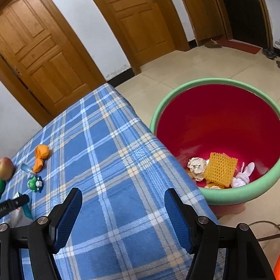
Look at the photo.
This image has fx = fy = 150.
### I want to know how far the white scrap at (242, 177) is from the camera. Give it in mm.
The depth is 311 mm.

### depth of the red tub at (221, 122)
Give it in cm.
Around 32.4 cm.

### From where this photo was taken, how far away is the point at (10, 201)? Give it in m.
I'd estimate 0.143 m.

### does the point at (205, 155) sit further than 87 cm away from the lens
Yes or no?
No.

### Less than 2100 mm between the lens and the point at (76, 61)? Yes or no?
Yes.

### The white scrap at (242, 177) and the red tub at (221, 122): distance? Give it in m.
Somewhere around 0.153 m.

